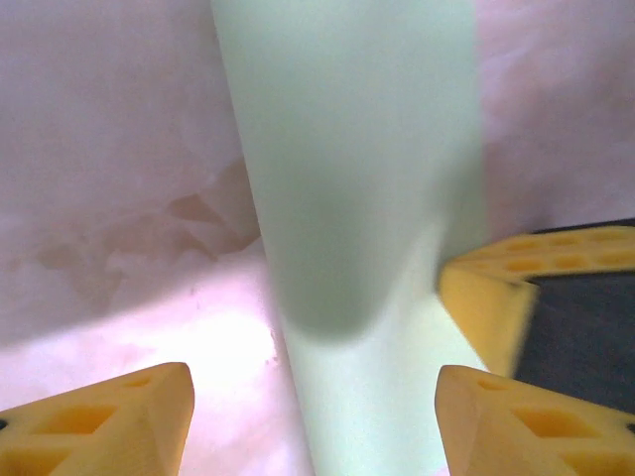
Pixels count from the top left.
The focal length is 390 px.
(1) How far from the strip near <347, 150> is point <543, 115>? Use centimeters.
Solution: The direct distance between point <543, 115> and the strip near <347, 150> works out to 8.0 cm.
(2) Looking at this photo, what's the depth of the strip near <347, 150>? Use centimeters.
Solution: From where the picture was taken, the strip near <347, 150> is about 12.3 cm away.
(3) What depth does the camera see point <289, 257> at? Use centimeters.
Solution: Point <289, 257> is at a depth of 12.5 cm.
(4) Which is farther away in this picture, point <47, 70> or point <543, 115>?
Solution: As for point <47, 70> and point <543, 115>, the farther away is point <543, 115>.
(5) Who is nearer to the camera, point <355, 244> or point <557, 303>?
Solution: Of the two, point <355, 244> and point <557, 303>, the one nearest the camera is point <557, 303>.
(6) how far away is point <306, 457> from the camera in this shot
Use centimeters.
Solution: Point <306, 457> sits 14.7 cm from the camera.
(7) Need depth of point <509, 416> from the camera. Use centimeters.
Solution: The distance from the camera to point <509, 416> is 6.7 cm.
